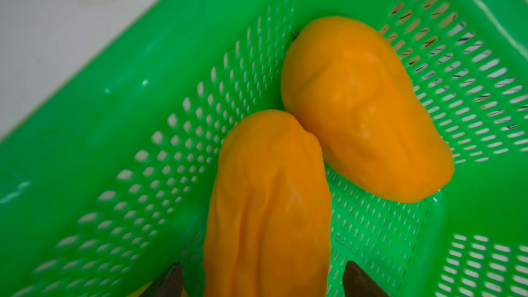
The planar move that aligns the end effector with the wrinkled orange mango seen at (348, 94) is 4.5 cm right and 7.1 cm up.
To grasp the green basket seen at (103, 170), the jaws have to slide left.
To bring the jaws onto the green basket vertically in the wrist view, the gripper should travel 5.9 cm up.
Measured along the approach axis, the fingertips are short of the wrinkled orange mango seen at (348, 94) by 4.8 cm.
